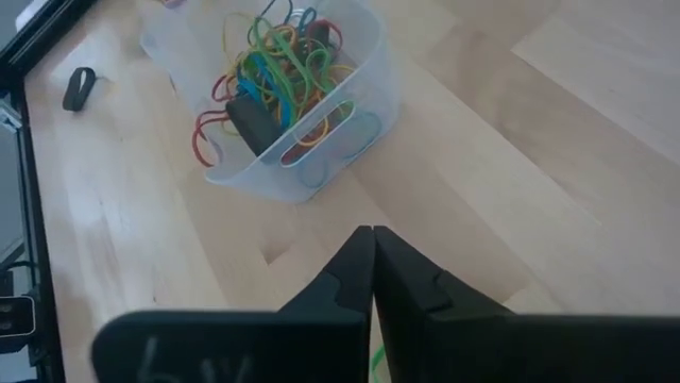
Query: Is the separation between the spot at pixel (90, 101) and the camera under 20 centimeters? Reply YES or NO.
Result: NO
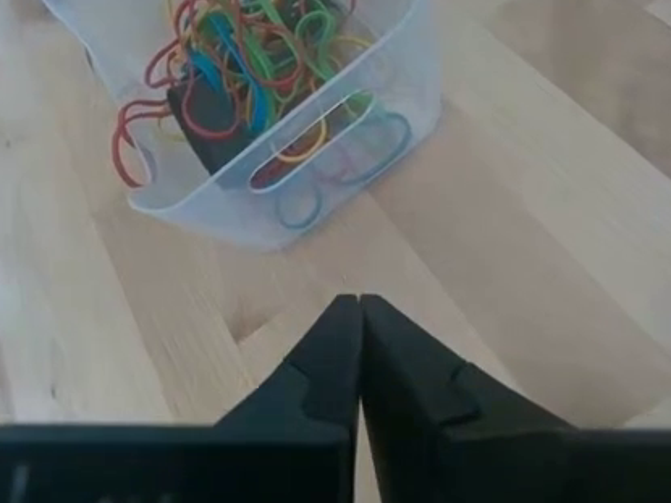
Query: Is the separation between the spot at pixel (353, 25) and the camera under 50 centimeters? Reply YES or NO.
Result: YES
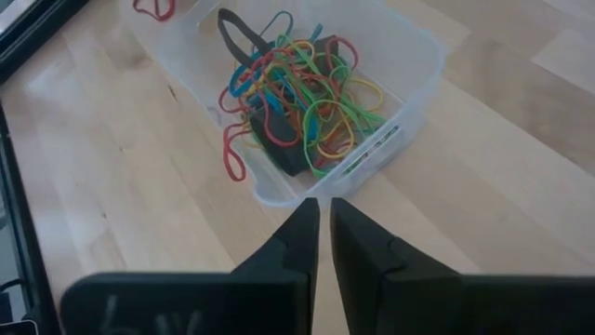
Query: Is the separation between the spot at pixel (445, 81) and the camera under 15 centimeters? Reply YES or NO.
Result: NO
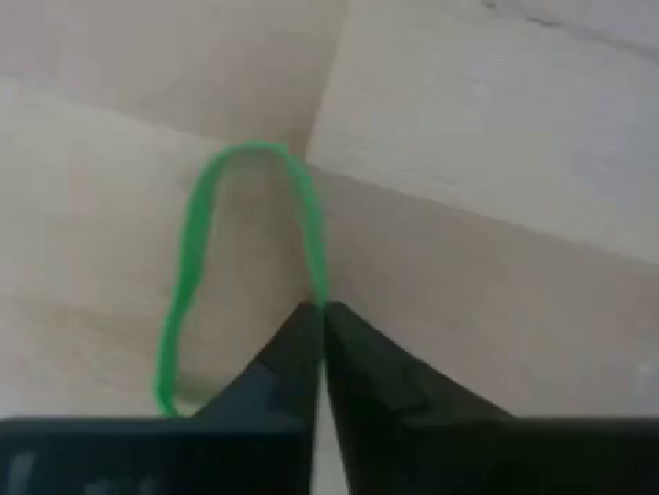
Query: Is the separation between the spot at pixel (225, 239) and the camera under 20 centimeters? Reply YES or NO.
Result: YES
